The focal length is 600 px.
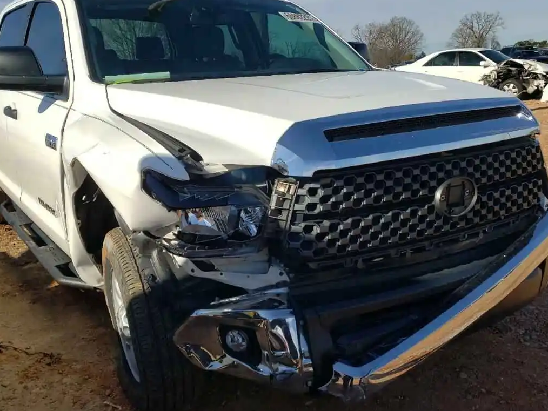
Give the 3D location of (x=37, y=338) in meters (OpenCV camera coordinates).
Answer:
(-1.40, 0.79, 3.53)

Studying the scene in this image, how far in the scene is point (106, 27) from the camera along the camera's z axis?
3.29 m

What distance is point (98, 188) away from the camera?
277cm

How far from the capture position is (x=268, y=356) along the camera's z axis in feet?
6.67

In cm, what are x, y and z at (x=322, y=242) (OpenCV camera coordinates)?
(17, 13, 210)

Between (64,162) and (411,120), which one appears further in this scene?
(64,162)

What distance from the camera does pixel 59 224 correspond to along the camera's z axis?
10.8 ft

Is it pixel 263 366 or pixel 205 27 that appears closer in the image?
pixel 263 366

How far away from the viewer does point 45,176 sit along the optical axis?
11.0ft

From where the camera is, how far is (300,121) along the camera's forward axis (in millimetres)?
2115

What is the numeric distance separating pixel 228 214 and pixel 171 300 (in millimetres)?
438

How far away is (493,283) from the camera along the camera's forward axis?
2.29m

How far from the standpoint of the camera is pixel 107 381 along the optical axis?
3.04 m

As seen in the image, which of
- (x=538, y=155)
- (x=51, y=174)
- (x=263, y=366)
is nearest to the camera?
(x=263, y=366)

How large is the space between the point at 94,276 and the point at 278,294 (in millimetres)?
1434

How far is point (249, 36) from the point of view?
3718 millimetres

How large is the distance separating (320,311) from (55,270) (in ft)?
6.71

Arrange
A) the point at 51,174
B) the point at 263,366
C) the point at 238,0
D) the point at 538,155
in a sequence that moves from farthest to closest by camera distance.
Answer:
1. the point at 238,0
2. the point at 51,174
3. the point at 538,155
4. the point at 263,366

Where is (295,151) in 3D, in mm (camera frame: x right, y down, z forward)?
(75, -184, 2042)

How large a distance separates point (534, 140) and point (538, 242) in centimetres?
48

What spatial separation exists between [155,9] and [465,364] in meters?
2.62

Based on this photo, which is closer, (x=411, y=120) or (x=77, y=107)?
(x=411, y=120)

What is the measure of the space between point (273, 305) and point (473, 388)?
144 cm
